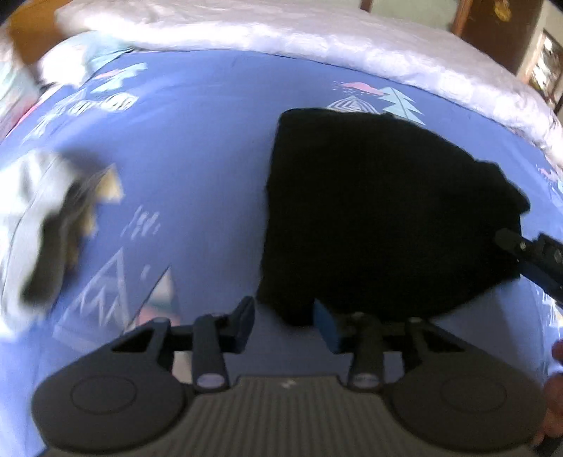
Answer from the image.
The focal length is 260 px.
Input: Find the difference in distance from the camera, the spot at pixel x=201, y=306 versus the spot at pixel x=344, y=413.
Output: 128 mm
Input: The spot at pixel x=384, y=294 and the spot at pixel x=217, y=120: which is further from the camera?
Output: the spot at pixel x=217, y=120
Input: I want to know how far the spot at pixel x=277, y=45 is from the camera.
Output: 479 mm
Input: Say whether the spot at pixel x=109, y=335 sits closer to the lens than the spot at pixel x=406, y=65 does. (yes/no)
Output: yes
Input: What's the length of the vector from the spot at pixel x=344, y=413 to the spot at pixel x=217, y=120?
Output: 340 mm
